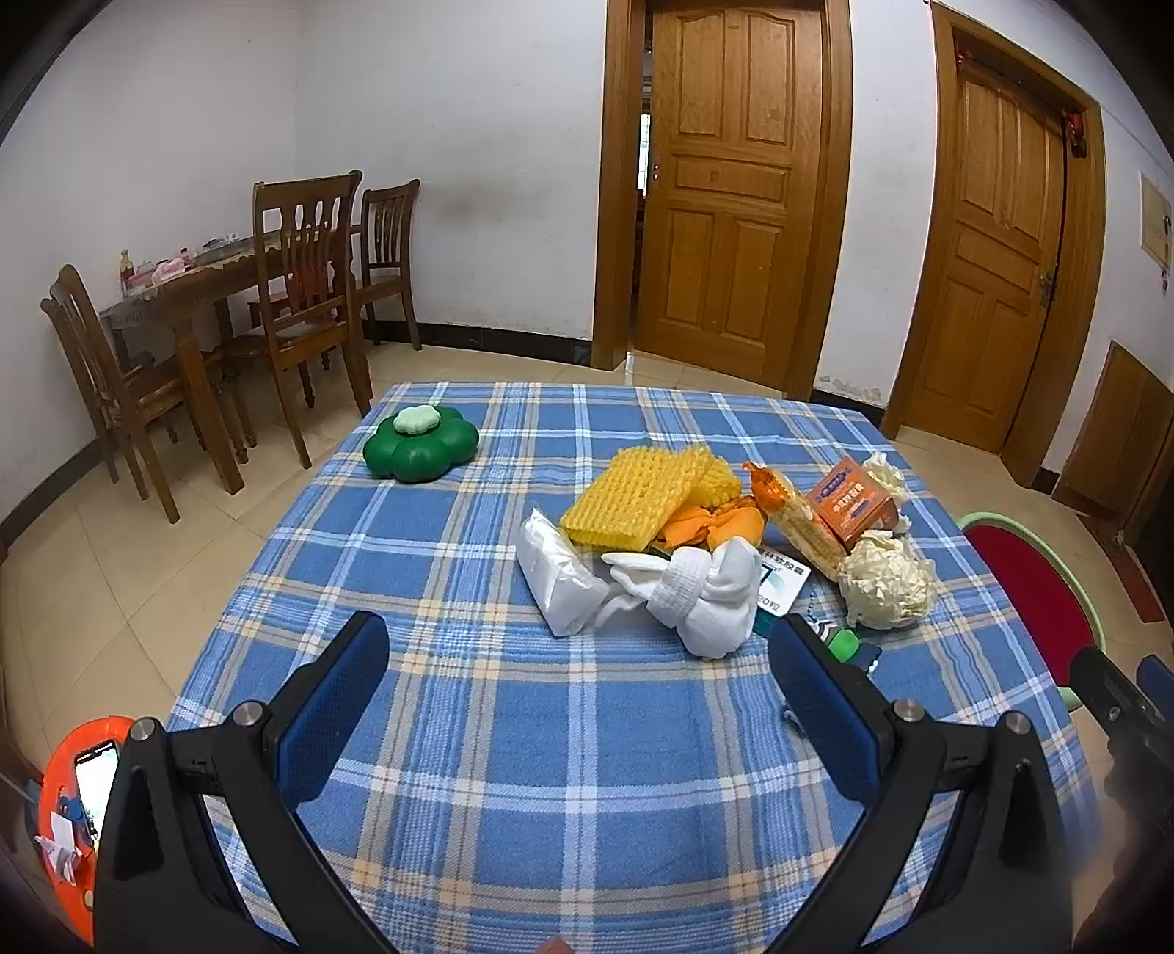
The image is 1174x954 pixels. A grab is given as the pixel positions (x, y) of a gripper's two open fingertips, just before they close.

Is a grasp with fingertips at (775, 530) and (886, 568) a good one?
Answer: No

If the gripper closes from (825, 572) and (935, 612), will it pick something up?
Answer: Yes

